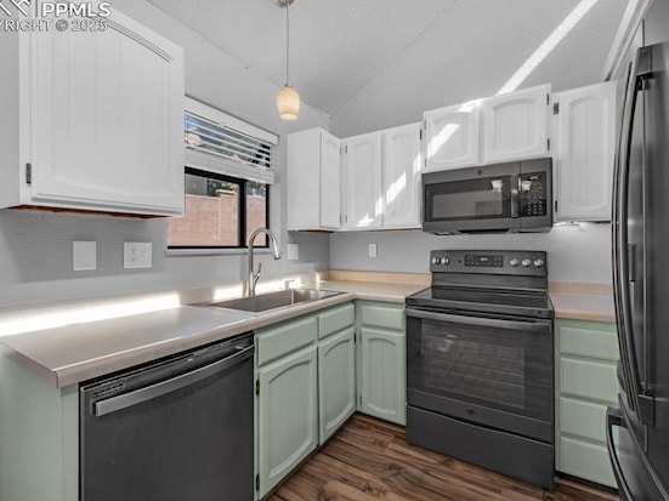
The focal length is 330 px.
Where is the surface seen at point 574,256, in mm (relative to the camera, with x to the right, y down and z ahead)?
(1585, 40, 2140)

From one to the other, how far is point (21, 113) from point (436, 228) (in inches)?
79.5

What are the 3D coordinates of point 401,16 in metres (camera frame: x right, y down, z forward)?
(0.47, -1.65, 2.33)

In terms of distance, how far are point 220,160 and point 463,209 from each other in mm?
1563

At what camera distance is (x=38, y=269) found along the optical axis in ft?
4.44

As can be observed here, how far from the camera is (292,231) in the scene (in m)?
2.74

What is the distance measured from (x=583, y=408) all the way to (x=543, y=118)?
61.7 inches

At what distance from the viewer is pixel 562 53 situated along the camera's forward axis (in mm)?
2161

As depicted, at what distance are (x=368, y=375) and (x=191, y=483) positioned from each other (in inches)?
50.3

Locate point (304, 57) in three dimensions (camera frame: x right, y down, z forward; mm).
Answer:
(-209, -1358, 2349)

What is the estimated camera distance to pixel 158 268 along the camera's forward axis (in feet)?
5.77

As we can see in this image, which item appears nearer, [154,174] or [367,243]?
[154,174]

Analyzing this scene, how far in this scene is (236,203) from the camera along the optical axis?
2411 mm

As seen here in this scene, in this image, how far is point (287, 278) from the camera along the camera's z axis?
8.49ft

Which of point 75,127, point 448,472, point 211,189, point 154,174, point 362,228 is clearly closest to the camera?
point 75,127

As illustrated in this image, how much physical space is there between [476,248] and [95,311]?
232 centimetres

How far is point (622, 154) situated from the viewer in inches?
29.1

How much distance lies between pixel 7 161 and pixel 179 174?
534 mm

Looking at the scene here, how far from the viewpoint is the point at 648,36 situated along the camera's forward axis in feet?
2.23

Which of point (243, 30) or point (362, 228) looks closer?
point (243, 30)

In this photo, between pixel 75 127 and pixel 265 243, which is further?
pixel 265 243

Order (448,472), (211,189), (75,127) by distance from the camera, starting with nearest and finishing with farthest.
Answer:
(75,127) < (448,472) < (211,189)

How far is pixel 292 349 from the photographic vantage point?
1.71 meters
